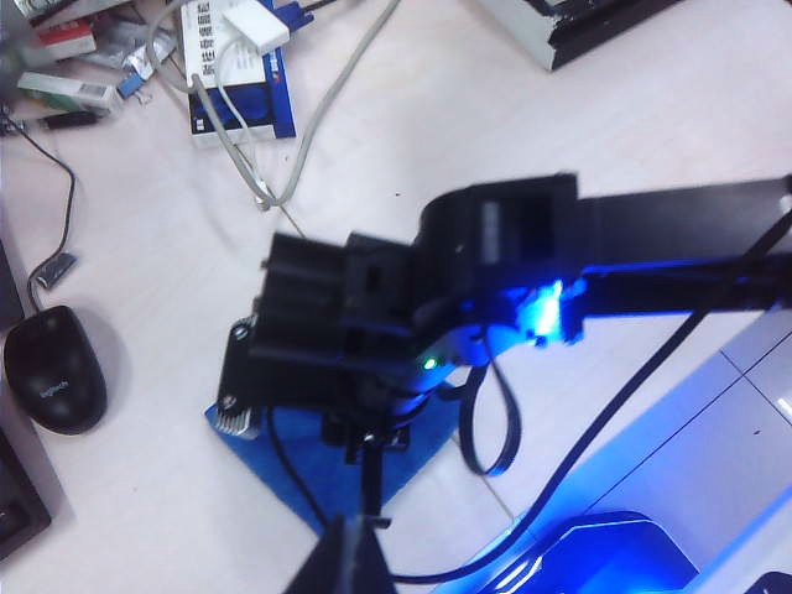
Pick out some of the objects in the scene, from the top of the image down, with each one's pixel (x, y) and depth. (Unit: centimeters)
white power adapter: [255, 22], 57.5 cm
red and white box: [69, 38], 56.4 cm
blue and white box: [256, 86], 56.3 cm
grey cable: [328, 99], 58.6 cm
black pen: [84, 118], 56.3 cm
grey cable: [265, 196], 49.2 cm
black keyboard: [11, 311], 47.9 cm
black computer mouse: [53, 373], 43.4 cm
black keyboard: [24, 515], 40.0 cm

